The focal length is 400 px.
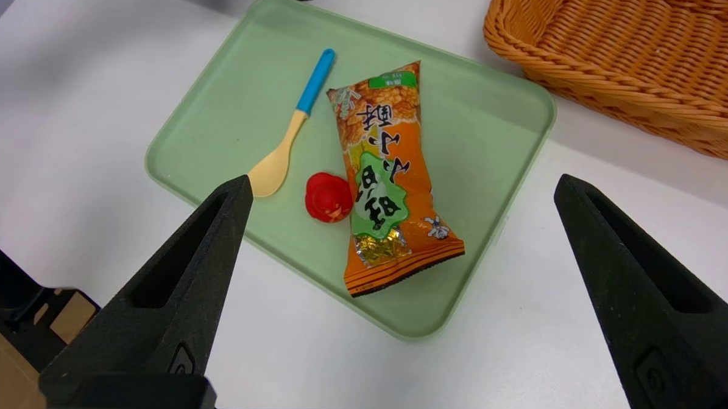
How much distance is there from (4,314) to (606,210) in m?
0.75

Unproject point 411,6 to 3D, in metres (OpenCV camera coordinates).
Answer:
(0.055, -0.228, 0.452)

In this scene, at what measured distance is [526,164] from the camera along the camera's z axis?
14.26 inches

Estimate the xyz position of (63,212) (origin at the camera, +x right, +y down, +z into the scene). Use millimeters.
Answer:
(-360, 9, 473)

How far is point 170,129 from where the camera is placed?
0.47 m

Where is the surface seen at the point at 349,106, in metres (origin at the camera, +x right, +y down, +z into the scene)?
(-0.013, -0.091, 0.368)

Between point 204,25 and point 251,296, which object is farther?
point 204,25

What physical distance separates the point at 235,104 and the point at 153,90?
12.7 centimetres

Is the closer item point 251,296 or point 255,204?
point 251,296

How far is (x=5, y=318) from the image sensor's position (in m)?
0.56

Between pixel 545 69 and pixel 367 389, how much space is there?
0.970ft

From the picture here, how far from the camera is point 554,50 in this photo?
0.38 metres

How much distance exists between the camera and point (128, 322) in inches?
2.68

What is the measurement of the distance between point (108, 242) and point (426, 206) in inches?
14.23

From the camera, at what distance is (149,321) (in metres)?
0.07

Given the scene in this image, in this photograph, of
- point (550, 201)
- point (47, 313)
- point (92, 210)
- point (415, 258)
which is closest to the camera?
point (415, 258)

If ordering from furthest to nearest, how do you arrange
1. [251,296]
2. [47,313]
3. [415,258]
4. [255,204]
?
[47,313]
[255,204]
[251,296]
[415,258]

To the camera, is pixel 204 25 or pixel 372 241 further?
pixel 204 25

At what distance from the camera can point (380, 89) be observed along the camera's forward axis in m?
0.36

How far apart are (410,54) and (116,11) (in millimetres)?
446

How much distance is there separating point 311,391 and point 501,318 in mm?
176

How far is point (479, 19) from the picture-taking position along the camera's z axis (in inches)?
16.73

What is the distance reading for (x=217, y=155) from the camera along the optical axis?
1.458ft
